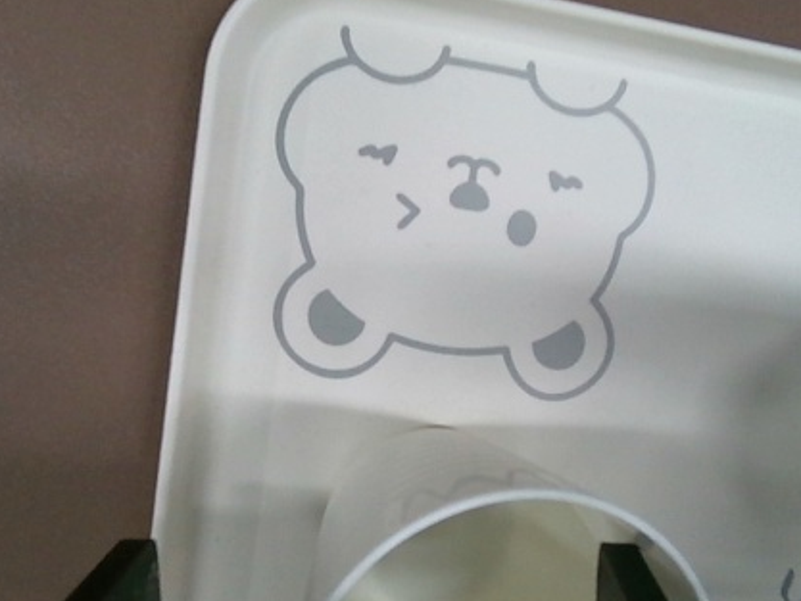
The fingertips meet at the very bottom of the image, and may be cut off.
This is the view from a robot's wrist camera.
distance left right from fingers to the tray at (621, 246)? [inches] The lateral offset of the tray at (621, 246) from the gripper fingertips is 2.6 in right.
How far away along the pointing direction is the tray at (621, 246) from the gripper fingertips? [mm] The forward distance from the fingertips along the gripper's axis to the tray at (621, 246) is 51 mm.
